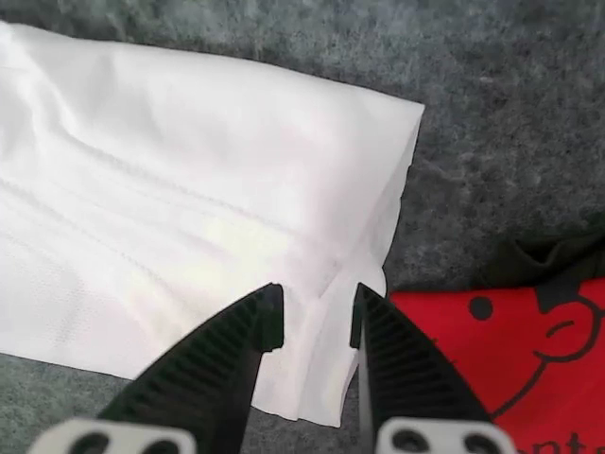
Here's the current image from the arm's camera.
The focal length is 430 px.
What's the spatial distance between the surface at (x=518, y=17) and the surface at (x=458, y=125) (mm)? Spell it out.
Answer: forty-three millimetres
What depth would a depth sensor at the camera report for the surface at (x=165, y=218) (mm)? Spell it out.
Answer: one hundred seventy millimetres
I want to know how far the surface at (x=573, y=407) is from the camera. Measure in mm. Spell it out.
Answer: one hundred sixty-seven millimetres
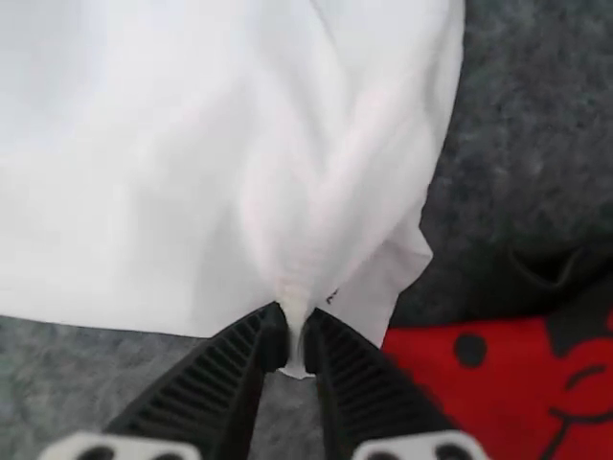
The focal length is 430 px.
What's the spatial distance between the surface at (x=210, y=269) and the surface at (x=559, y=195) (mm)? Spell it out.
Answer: one hundred eight millimetres
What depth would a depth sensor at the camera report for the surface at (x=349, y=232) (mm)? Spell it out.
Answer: one hundred twenty-three millimetres
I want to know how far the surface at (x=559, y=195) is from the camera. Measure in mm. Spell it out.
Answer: one hundred thirty-two millimetres
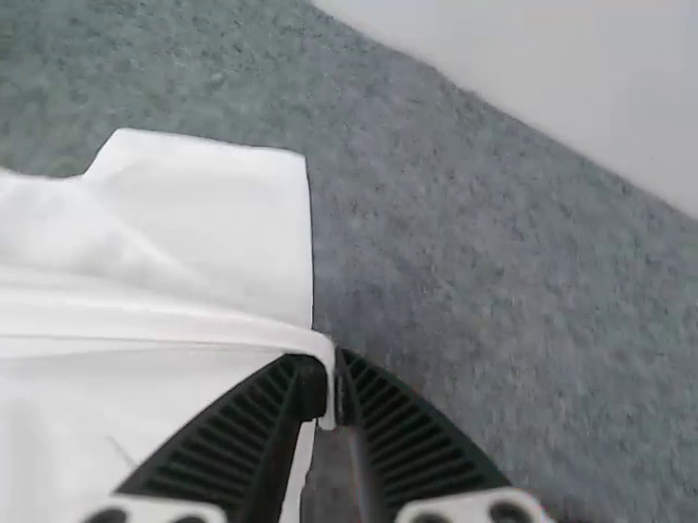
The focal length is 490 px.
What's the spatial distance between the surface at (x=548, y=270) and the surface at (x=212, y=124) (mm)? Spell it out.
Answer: two hundred thirty-five millimetres
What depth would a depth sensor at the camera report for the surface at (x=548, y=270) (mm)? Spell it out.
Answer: three hundred thirty-six millimetres
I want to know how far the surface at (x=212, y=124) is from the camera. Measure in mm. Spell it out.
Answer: two hundred seventy-seven millimetres
